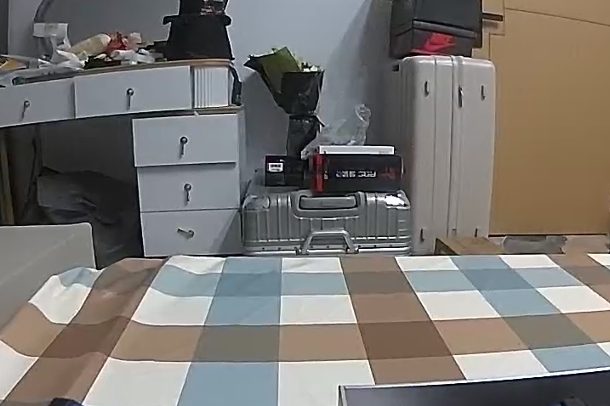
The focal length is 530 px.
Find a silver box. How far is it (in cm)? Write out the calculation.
Position in the image: (280, 223)
Edges: (241, 218), (410, 218)
Apparent size = 410 - 241 = 169 px
Physical size ~ 47.1 cm
Depth = focal length * physical size / apparent size = 530 * 47.1 / 169 = 147.7 cm
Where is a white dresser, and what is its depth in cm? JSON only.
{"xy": [185, 138], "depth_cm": 157.6}
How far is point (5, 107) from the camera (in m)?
1.482
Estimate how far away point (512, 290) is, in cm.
49.8
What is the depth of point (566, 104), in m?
2.096
